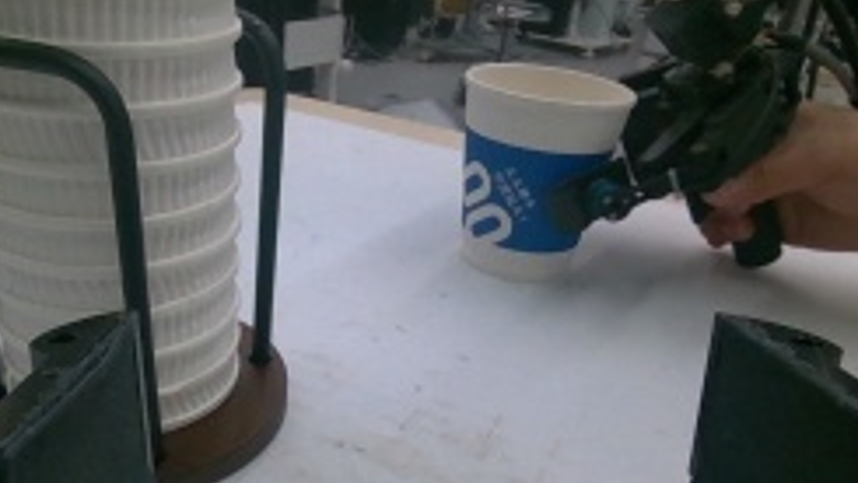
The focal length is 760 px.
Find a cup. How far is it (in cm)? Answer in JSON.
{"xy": [548, 113], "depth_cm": 33.7}
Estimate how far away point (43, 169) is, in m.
0.191
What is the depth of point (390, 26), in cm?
380.1
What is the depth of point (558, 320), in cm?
35.1
